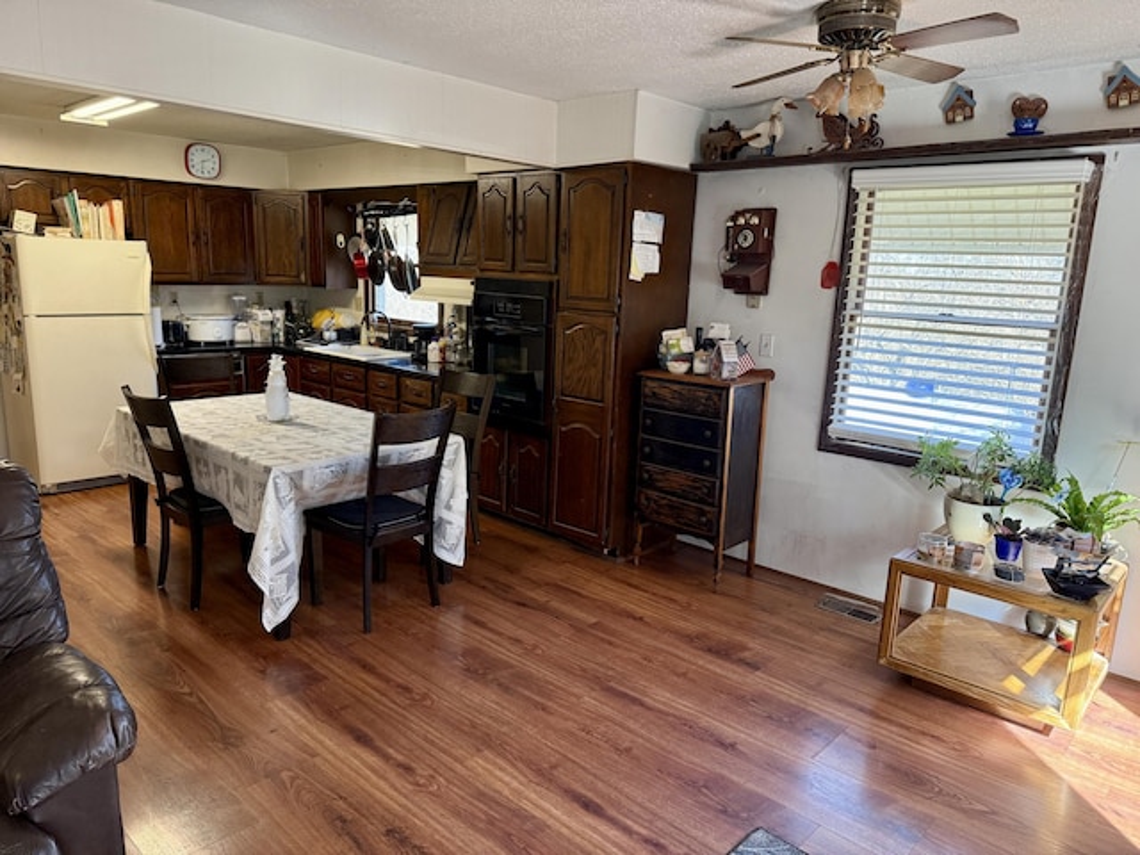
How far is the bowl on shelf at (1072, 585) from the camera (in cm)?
266.6
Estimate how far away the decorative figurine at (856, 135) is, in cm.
356.4
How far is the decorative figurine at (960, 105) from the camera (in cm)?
335.4
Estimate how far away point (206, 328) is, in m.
6.06
